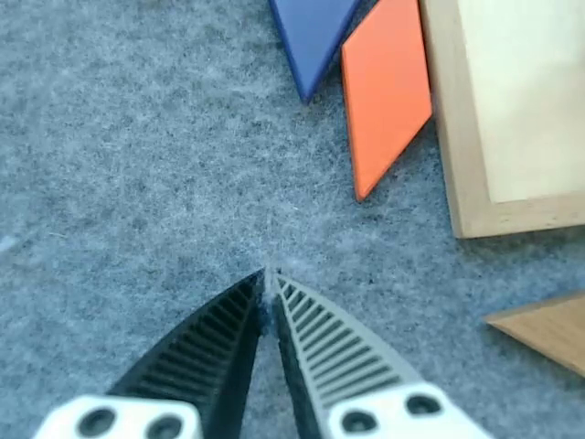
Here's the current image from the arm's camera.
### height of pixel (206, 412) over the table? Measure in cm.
Its height is 5.4 centimetres.

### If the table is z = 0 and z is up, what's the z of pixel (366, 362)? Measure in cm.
It's 4.4 centimetres up.

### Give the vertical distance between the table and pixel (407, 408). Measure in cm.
It's 5.6 centimetres up.

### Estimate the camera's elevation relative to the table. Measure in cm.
The camera is at 13.1 centimetres.

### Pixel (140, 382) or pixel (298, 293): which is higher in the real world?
It's pixel (140, 382).

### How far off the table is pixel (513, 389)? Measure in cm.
It's 0.0 centimetres up.

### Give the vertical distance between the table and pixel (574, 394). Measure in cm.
It's 0.0 centimetres up.

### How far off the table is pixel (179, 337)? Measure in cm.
Its height is 3.6 centimetres.

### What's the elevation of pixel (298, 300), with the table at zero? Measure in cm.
Its height is 2.1 centimetres.

